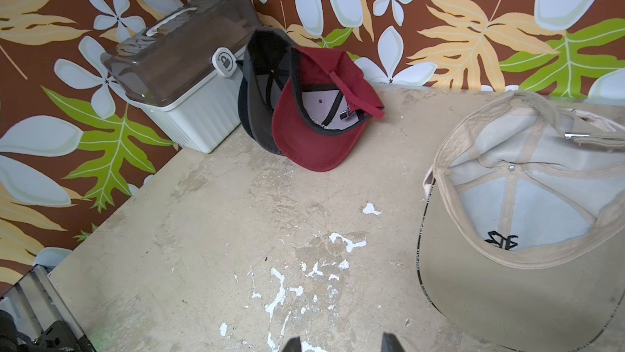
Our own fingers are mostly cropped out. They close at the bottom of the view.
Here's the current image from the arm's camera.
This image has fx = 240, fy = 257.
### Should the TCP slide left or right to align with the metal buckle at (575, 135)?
The answer is right.

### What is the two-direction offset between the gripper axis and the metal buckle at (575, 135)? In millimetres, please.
Move the gripper 265 millimetres to the right and 37 millimetres up.

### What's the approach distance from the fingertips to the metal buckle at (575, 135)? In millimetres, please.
222 millimetres ahead.

